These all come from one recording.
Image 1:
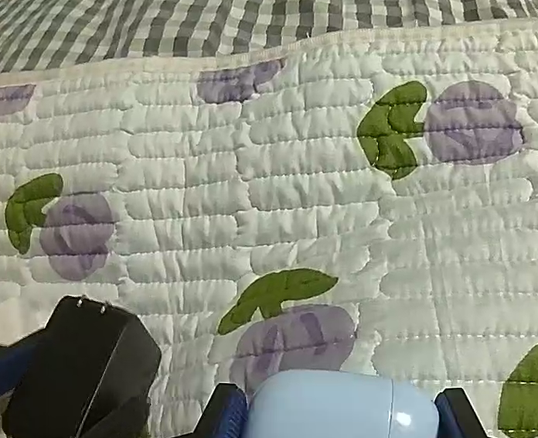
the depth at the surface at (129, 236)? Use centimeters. ~22.6 cm
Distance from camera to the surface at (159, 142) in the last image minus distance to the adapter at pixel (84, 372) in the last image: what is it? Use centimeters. ~6.5 cm
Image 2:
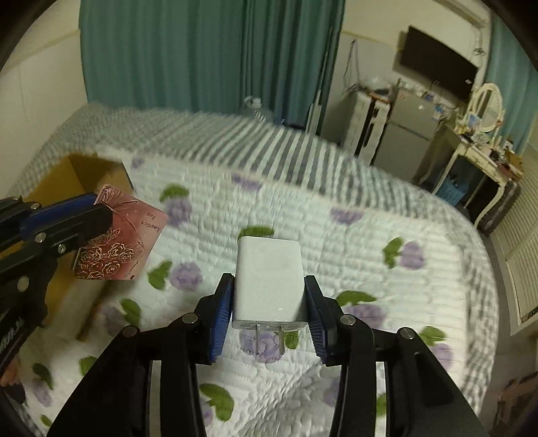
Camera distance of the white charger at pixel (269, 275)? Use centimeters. ~10.9 cm
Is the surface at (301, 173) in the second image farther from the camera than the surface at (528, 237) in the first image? Yes
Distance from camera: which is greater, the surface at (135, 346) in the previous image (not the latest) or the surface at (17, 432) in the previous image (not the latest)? The surface at (135, 346) in the previous image (not the latest)
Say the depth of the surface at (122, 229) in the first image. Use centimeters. ~22.7 cm
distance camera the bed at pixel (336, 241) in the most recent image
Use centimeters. ~26.0 cm
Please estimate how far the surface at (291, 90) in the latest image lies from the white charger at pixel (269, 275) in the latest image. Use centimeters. ~211.7 cm
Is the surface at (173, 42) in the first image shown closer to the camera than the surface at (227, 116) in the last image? Yes
